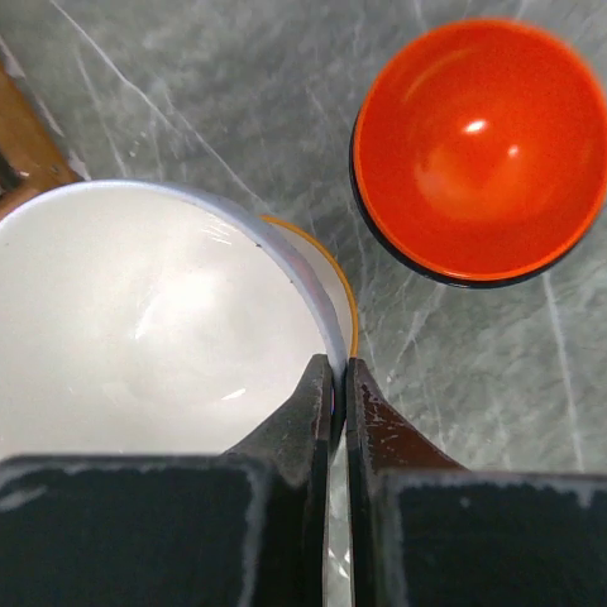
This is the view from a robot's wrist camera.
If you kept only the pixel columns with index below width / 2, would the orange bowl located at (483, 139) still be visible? no
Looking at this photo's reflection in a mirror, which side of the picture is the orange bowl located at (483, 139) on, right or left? left
